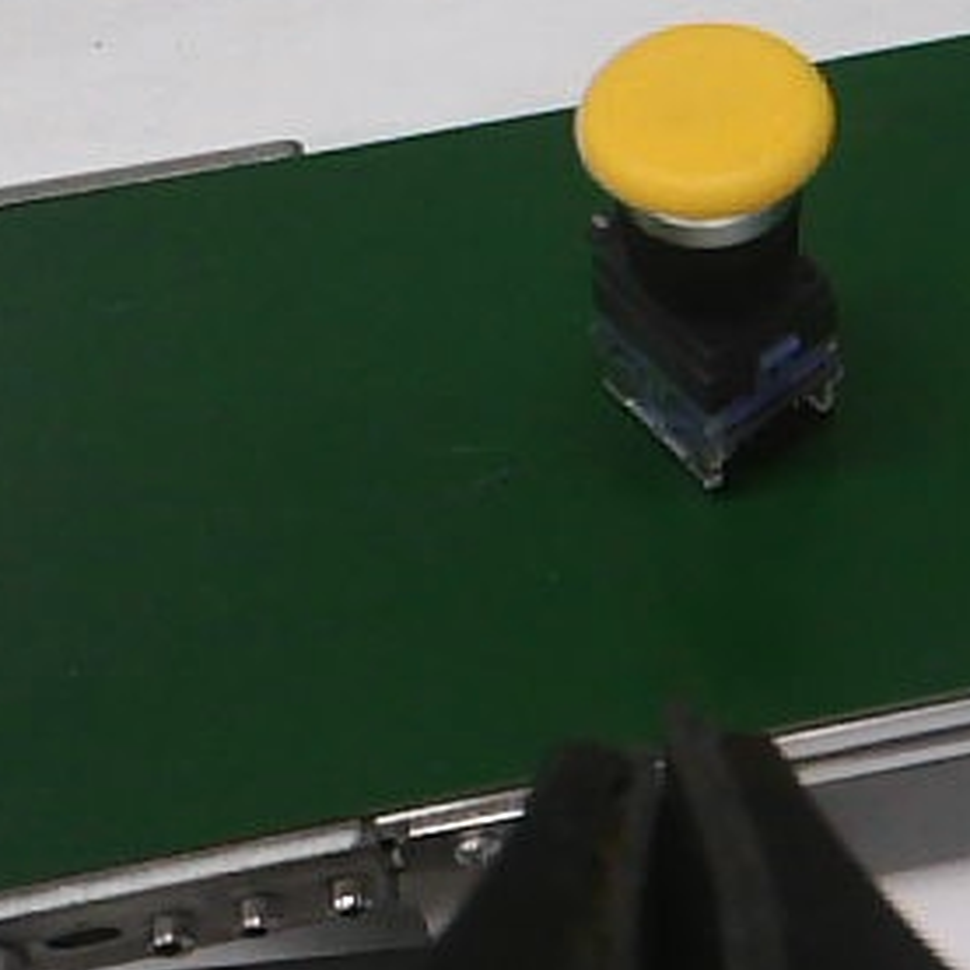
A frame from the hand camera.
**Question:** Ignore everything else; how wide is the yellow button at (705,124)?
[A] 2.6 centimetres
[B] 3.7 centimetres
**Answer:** B

